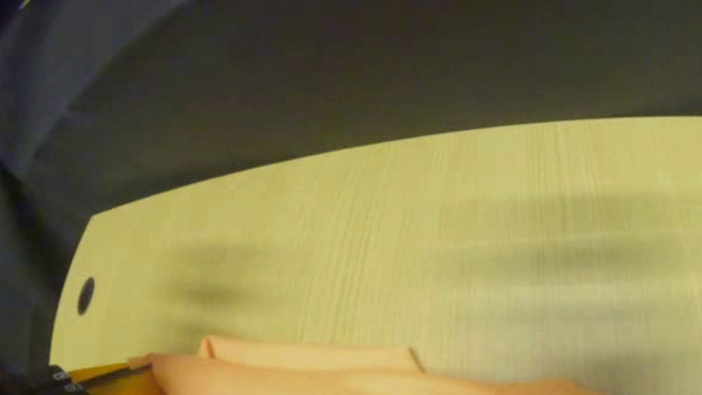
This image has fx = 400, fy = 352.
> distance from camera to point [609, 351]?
5.9 in.
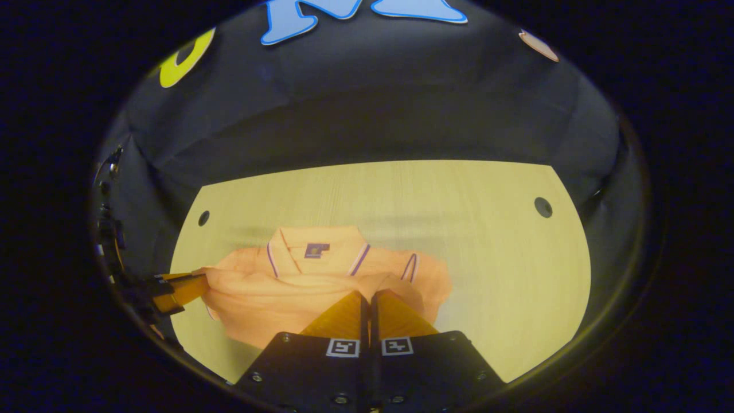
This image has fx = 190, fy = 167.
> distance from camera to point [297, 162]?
17.5 in.
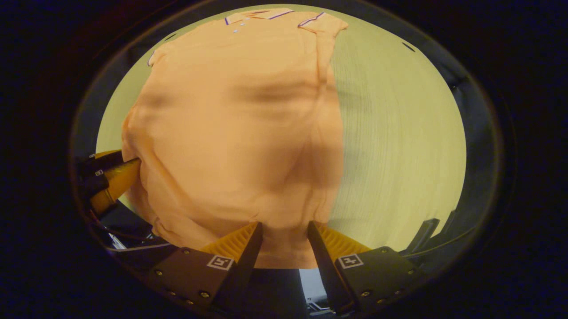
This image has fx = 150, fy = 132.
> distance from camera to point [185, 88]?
5.4 in.
